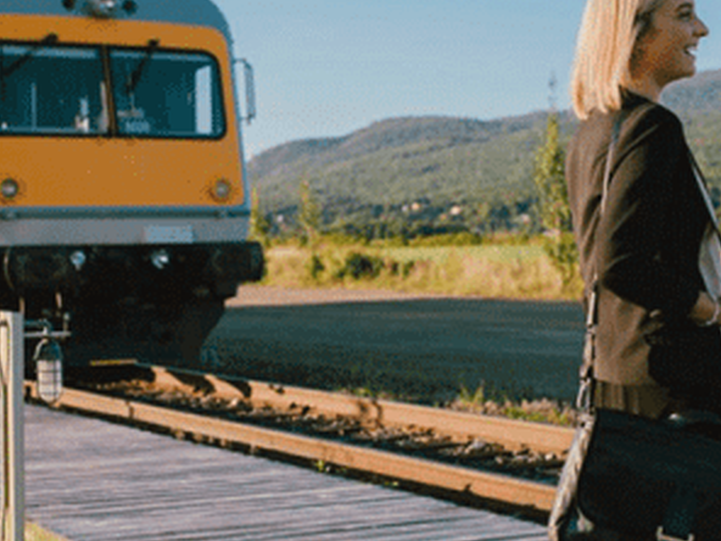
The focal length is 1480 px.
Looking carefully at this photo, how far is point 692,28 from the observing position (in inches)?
117

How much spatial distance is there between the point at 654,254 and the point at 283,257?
44752 mm

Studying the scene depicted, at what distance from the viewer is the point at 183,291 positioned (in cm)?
1288

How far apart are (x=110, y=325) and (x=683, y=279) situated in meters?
10.5

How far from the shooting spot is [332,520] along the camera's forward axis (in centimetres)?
663

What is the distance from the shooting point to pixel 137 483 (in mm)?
7732

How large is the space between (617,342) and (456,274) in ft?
111

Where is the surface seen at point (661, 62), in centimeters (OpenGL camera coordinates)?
(61, 42, -297)

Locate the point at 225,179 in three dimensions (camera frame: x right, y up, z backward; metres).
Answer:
(-1.19, 0.80, -13.07)

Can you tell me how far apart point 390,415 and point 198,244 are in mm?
3177

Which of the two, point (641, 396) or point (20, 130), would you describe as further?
point (20, 130)

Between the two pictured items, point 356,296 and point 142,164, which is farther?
point 356,296

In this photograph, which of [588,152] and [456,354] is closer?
[588,152]

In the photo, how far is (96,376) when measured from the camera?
14558mm

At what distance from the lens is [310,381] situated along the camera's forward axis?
47.0 feet

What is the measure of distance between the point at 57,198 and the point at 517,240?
63.2 metres

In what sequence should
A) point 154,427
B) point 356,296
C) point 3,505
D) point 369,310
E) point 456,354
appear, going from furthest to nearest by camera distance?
point 356,296
point 369,310
point 456,354
point 154,427
point 3,505

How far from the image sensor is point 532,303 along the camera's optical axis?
94.4 ft

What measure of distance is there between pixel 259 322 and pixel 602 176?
73.4 feet

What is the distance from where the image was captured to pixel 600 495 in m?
2.87

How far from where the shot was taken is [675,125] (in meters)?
2.89

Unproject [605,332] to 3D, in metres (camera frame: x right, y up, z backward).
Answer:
(0.49, -0.13, -2.96)

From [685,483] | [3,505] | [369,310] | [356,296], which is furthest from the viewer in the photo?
[356,296]
